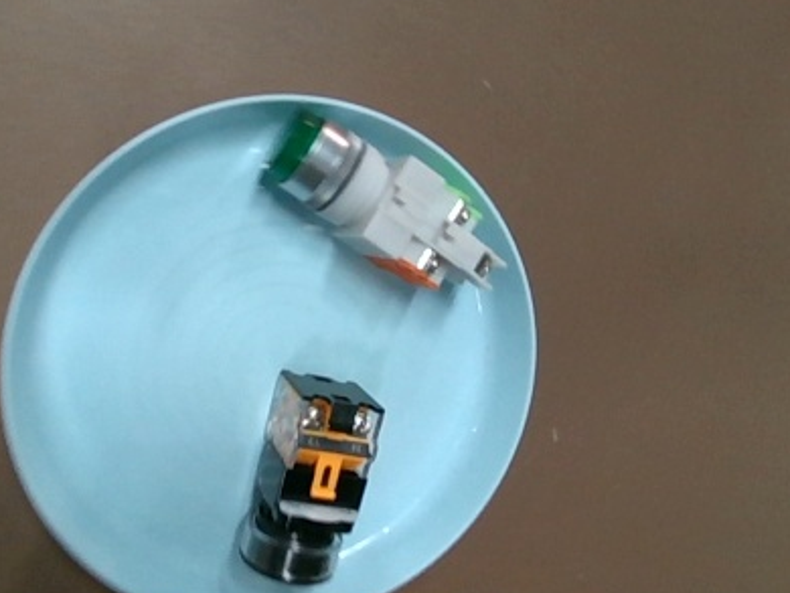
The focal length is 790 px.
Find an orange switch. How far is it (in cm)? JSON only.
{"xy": [319, 476], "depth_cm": 25.2}
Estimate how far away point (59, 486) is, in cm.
26.3
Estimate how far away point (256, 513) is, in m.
0.273
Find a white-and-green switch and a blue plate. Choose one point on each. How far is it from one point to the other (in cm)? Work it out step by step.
White-and-green switch: pixel (379, 203), depth ≈ 24.4 cm
Blue plate: pixel (140, 365), depth ≈ 26.7 cm
Offset in the image plane ≈ 9.4 cm
Depth offset = 26.7 - 24.4 = 2.3 cm
Total distance = sqrt(offset in the image plane^2 + depth offset^2) = sqrt(9.4^2 + 2.3^2) = 9.7 cm
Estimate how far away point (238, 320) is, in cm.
27.3
